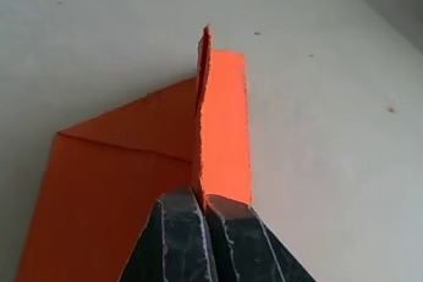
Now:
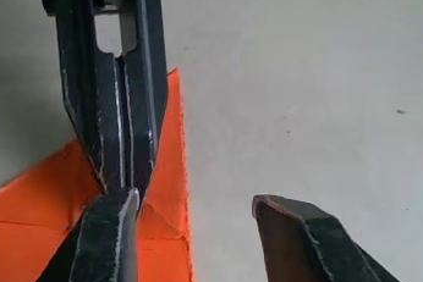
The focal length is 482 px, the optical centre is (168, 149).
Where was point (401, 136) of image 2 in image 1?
[261, 53]
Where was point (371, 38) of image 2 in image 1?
out of view
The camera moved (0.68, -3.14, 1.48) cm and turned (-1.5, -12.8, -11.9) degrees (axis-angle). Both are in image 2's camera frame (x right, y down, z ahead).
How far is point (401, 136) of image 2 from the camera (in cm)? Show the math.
In image 1: (261, 53)
Lens distortion: small
Without the rotation = (261, 53) rotated by (1.5, 12.8, 11.9) degrees = (401, 67)
Shift in y = 67 - 136 = -69 px
Pixels from centre = 67 - 149 = -82 px
Depth = (focal length · move down - pixels from centre · move ahead) / shift = (482 · (-3.14) - (-82) · 1.48) / (-69) = (-1513.48 - (-121.36)) / (-69) = -1392.12 / (-69) = 20.2 cm
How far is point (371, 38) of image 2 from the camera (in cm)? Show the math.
In image 1: out of view, so can't triangulate
Depth by eye ≈ 23.6 cm
